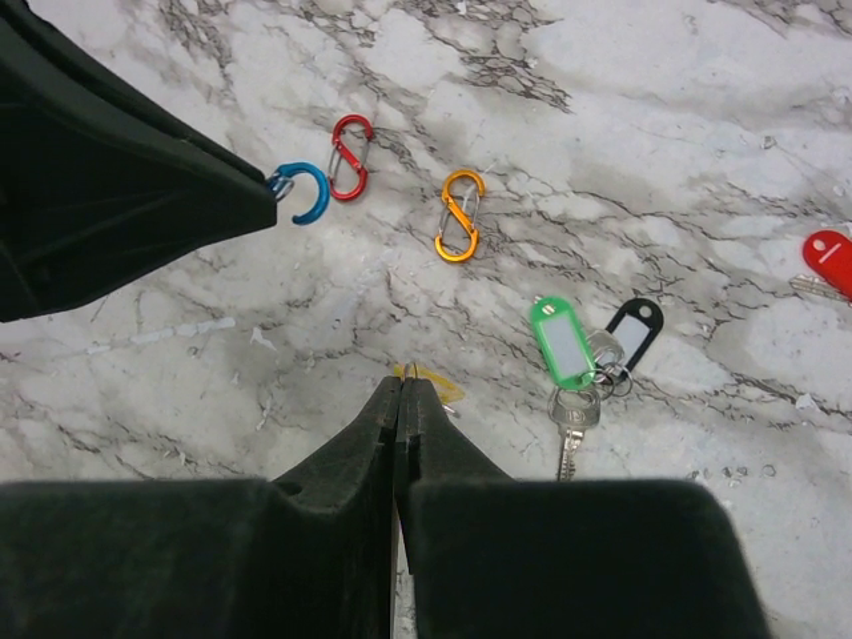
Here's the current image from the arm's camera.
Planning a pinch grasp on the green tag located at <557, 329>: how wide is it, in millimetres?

I'd put it at 23 mm.

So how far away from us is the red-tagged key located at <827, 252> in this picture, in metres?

Close to 0.254 m.

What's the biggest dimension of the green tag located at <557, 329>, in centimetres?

That's around 4.8 cm.

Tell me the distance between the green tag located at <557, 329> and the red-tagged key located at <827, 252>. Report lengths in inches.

Looks like 5.4 in.

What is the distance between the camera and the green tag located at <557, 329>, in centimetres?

I'd estimate 26.2 cm.

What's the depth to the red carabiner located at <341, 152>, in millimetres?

Close to 293 mm.

